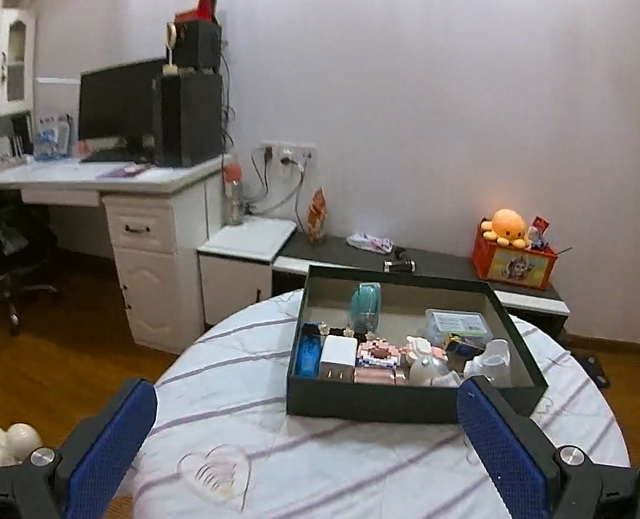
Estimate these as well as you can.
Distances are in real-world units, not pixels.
Please compute the straight-line distance between pixel (205,298) and pixel (206,232).
0.27 m

If I'm looking through this camera, how far away is pixel (304,71)?
1.37 m

Estimate the camera's range to pixel (412,255).
1.51 m

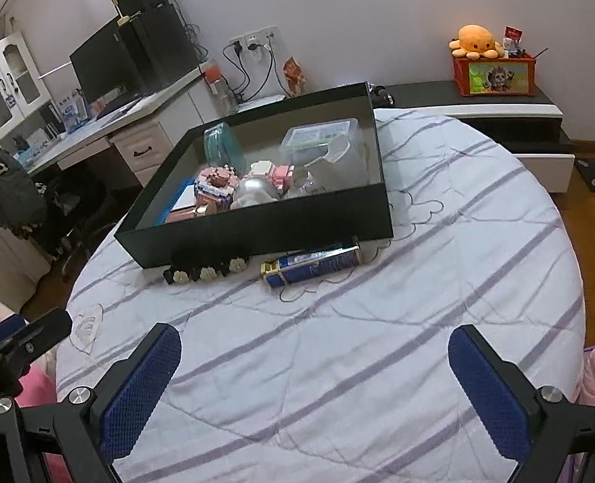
Please compute the straight-line distance between pixel (201,451) and pixel (422,454).
0.14 m

If I'm looking through this camera, how far away is pixel (249,307)?
0.25 m

Estimate the camera's range to pixel (461,297).
0.20 m

